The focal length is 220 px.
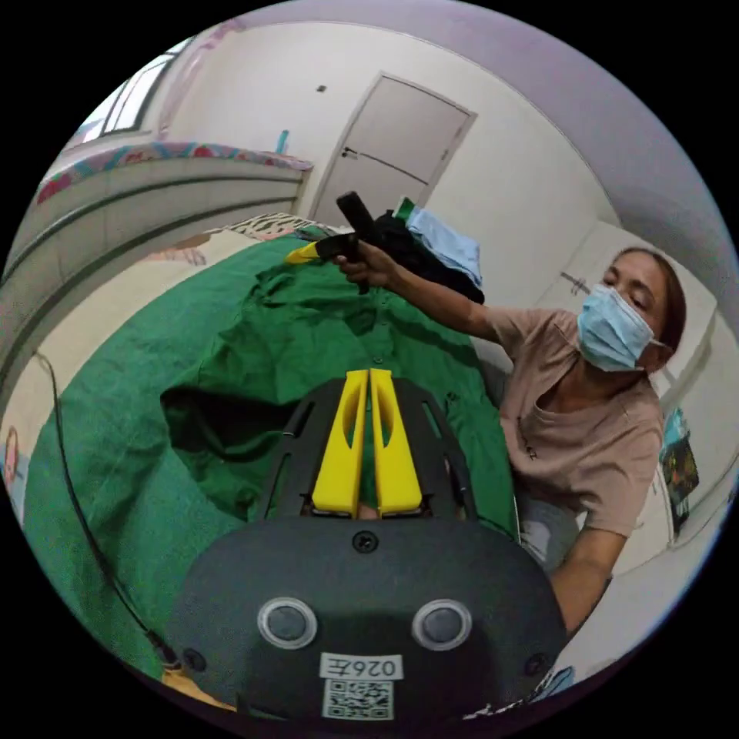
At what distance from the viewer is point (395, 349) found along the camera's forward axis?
465mm

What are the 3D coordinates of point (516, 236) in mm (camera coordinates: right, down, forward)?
(1800, -1727, 1990)

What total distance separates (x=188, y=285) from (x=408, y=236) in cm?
74.4

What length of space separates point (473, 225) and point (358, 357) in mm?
2694

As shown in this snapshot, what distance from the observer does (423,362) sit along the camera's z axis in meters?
0.493

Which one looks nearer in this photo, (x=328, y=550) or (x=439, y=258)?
(x=328, y=550)

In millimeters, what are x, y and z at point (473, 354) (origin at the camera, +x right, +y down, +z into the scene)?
(326, -68, 647)

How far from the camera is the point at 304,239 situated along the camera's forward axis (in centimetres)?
72.8

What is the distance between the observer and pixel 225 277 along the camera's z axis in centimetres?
39.3

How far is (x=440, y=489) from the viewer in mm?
65

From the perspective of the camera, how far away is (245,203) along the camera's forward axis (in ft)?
3.643

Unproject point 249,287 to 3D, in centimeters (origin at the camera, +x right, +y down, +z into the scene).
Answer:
(-27.4, -19.6, 41.3)

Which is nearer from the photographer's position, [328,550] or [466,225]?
[328,550]

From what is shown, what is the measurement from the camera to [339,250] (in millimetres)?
340

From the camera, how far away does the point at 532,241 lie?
1973 millimetres

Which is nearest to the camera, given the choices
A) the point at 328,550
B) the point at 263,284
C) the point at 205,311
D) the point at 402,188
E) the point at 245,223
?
the point at 328,550

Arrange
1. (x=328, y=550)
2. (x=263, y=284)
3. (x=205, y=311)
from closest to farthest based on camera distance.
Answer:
(x=328, y=550) → (x=205, y=311) → (x=263, y=284)

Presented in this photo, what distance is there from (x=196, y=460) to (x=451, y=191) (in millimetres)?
2916

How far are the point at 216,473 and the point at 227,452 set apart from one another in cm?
2.6

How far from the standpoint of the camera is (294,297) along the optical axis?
440 millimetres

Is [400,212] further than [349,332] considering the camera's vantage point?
Yes

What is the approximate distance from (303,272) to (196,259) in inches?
12.17

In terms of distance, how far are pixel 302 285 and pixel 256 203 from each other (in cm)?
157.4
